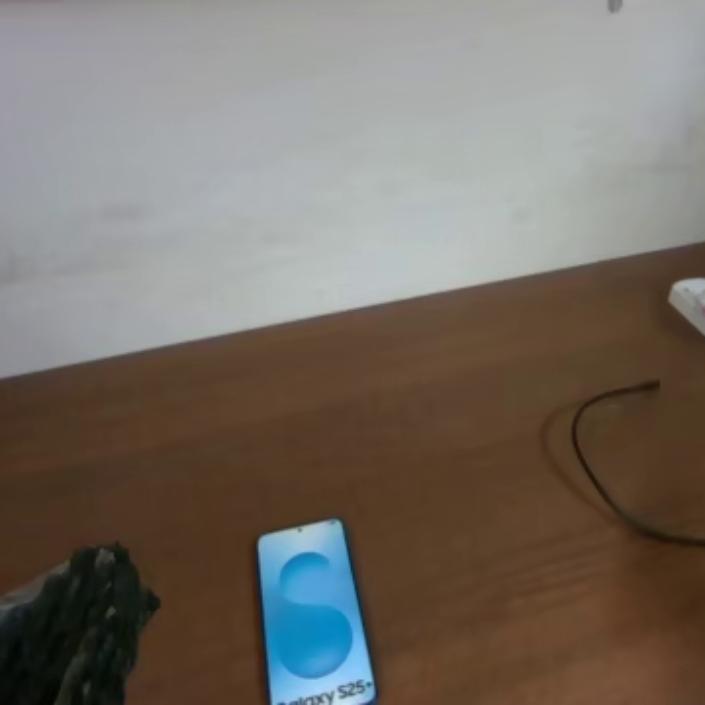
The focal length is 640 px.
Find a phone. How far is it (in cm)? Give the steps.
Pixel: (312, 613)
Edges: (265, 627), (359, 609)
Size in the image = √((359 − 265)² + (627 − 609)²) = 96 px
True size ≈ 7.2 cm
Depth = focal length × true size / size in the image = 640 × 7.2 / 96 = 48.0 cm
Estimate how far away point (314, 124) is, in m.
0.627
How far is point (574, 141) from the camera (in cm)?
74.8
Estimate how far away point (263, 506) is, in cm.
56.8
